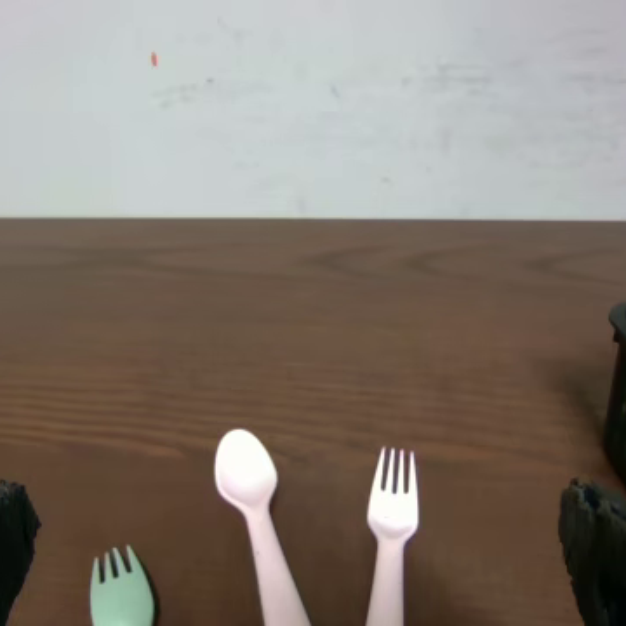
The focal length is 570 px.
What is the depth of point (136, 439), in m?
0.345
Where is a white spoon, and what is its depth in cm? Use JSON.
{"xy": [246, 477], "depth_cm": 30.6}
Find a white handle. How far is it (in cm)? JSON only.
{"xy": [270, 576], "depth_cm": 25.6}
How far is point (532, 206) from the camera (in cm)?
59.2
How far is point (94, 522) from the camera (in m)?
0.295
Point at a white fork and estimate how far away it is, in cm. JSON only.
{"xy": [393, 503], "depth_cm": 29.3}
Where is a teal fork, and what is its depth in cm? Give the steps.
Pixel: (119, 585)
Edges: (91, 586), (148, 586)
Size in the image = 148 - 91 = 57 px
Real size: about 2.6 cm
Depth = focal length * real size / size in the image = 570 * 2.6 / 57 = 26.0 cm
